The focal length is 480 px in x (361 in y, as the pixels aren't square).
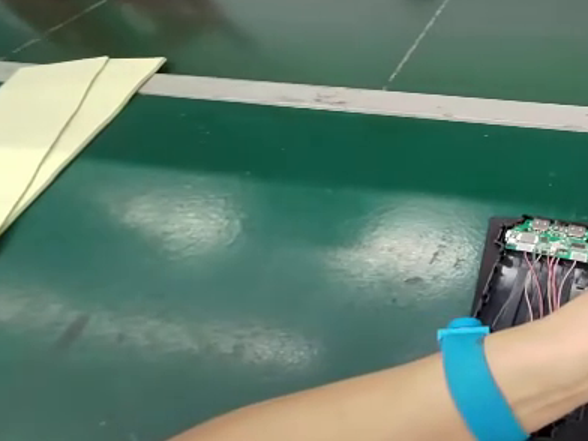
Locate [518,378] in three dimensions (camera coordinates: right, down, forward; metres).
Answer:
(0.086, 0.086, 0.196)

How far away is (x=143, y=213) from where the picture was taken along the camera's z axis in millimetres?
529

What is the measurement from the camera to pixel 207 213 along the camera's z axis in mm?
500

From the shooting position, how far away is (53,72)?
722mm

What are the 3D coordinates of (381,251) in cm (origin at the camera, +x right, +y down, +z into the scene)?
(6.6, 3.5, 41.0)

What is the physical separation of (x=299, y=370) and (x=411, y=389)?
177 mm

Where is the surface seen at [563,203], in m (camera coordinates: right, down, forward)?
(0.212, -0.008, 0.367)

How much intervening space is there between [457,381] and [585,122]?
327 millimetres

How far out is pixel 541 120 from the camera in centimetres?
41.0

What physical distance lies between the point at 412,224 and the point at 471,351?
21.4 cm

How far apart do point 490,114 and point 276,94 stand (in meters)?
0.251

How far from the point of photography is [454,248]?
387mm

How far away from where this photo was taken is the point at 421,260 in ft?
1.283

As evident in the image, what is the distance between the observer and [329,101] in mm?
546

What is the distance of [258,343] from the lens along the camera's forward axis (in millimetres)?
416

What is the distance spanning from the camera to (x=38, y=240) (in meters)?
0.562

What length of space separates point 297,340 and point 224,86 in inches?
15.44
